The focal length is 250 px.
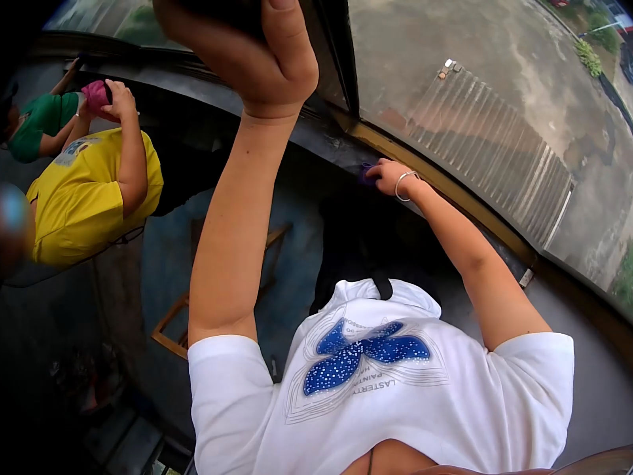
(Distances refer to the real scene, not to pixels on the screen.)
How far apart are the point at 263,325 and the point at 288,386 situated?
1477 mm

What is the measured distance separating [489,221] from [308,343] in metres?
0.554

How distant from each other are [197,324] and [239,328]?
0.043 m

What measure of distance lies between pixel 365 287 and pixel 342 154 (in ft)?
1.079

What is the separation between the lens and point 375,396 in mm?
184

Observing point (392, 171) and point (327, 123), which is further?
point (327, 123)

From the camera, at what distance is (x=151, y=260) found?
1.729 metres

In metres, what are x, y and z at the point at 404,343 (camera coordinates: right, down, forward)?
(0.093, 0.114, 0.233)

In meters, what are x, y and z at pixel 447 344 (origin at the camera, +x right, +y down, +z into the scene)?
(0.141, 0.116, 0.220)

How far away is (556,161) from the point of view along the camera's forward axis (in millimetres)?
3357

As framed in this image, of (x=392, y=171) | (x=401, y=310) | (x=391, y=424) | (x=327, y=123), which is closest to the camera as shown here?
(x=391, y=424)

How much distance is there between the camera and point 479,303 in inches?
10.51

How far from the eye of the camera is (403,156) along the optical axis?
54.1cm

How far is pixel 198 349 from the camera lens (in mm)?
194

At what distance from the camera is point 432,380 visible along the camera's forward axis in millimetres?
175

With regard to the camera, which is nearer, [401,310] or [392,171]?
[401,310]

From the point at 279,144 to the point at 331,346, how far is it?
25.6 centimetres

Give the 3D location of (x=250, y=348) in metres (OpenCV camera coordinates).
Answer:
(-0.067, 0.107, 0.215)

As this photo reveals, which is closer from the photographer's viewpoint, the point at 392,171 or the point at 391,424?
the point at 391,424

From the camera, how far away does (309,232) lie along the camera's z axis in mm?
1456

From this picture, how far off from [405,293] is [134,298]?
8.124 ft

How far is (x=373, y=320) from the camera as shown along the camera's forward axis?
0.373 metres

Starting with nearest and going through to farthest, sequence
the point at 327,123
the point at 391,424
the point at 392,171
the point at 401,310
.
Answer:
the point at 391,424
the point at 401,310
the point at 392,171
the point at 327,123
